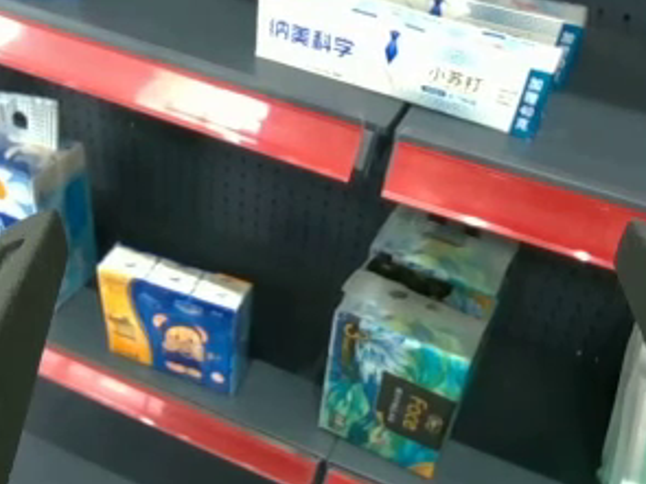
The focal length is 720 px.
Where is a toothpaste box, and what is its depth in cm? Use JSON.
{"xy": [465, 71], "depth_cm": 49.8}
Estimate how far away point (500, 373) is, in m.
0.89
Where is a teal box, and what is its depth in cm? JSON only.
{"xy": [447, 259], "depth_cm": 72.5}
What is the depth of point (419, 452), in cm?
73.6
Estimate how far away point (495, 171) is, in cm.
47.8
